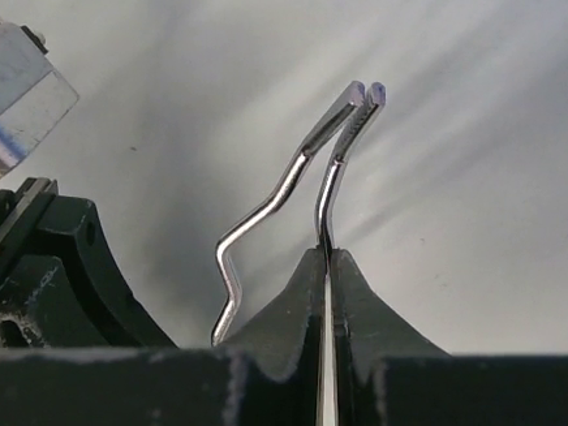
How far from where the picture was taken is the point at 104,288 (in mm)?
180

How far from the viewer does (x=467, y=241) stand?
0.188 metres

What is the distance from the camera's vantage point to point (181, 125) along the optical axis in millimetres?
225

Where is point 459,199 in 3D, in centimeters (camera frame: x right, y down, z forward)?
(6.6, -0.5, 18.6)

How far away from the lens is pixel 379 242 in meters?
0.201

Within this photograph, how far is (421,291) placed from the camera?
19.9 centimetres

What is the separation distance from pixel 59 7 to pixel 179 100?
74 millimetres

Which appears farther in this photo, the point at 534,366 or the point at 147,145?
the point at 147,145

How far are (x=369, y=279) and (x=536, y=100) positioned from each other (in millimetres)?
93

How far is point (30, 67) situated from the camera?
124 mm

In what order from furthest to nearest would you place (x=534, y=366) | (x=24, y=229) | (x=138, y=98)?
1. (x=138, y=98)
2. (x=24, y=229)
3. (x=534, y=366)

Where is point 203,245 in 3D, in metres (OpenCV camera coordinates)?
(-0.035, 0.014, 0.233)

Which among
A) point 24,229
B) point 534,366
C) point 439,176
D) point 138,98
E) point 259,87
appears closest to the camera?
point 534,366

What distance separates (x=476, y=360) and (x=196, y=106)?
0.202 meters

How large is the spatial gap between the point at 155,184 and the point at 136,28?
68mm

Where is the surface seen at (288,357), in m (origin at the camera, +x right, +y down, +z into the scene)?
(0.001, 0.021, 0.073)

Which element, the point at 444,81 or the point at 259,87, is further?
the point at 259,87

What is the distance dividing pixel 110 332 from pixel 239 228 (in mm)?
67

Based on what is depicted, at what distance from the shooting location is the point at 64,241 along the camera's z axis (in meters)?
0.166

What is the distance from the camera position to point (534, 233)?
178 millimetres

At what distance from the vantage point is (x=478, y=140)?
0.588 ft

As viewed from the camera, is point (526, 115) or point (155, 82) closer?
point (526, 115)

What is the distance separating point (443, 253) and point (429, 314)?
26 mm
